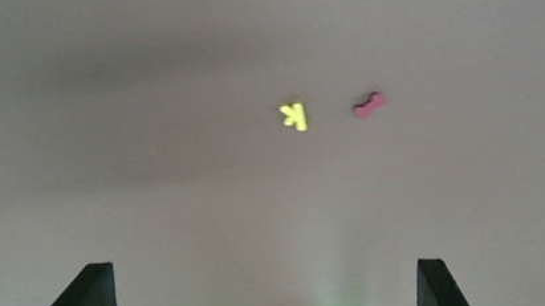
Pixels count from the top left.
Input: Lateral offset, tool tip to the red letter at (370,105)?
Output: right 3.6 inches
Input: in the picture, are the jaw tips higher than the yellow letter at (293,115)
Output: no
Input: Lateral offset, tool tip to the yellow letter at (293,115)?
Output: right 0.3 inches
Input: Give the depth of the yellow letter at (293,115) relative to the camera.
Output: 21.8 inches
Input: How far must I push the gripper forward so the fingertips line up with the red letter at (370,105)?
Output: 15.6 inches
